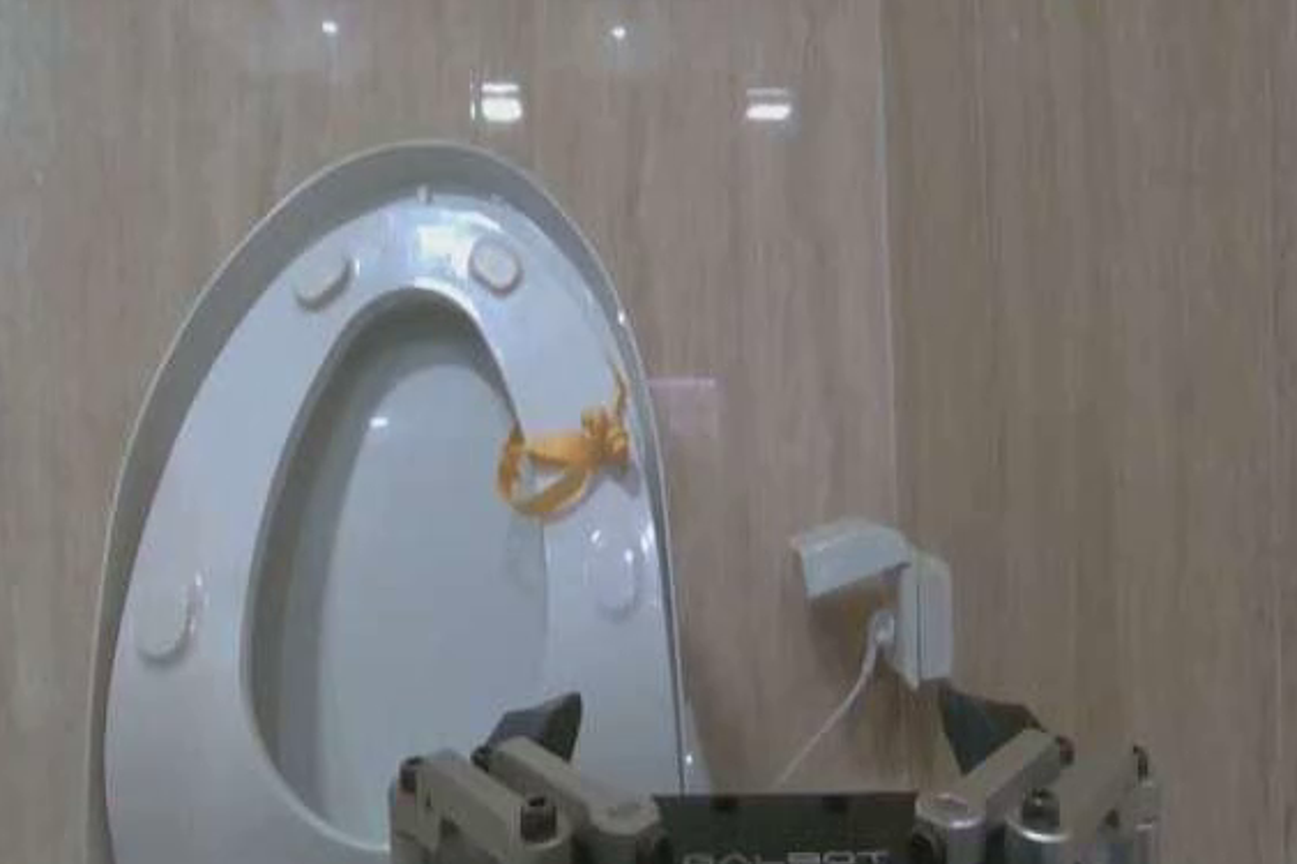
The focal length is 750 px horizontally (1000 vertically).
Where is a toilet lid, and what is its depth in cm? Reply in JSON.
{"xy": [330, 602], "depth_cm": 56.8}
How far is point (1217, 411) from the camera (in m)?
0.40
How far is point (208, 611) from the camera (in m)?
0.51
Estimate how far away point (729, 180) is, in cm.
88.4
